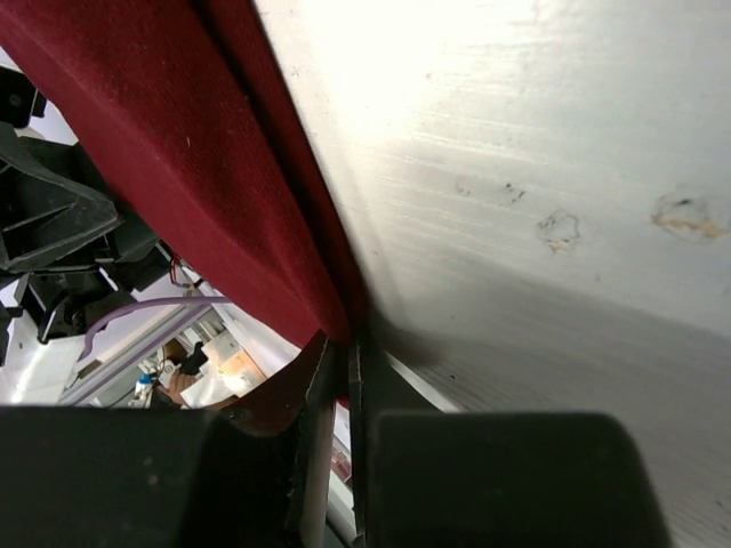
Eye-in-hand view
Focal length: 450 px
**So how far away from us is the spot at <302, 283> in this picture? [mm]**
113mm

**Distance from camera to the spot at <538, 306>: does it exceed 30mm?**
yes

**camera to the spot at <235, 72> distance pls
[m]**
0.088m

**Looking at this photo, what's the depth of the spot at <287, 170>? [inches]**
4.0in

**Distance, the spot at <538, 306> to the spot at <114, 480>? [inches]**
2.3in

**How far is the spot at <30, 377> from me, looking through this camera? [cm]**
45.9cm

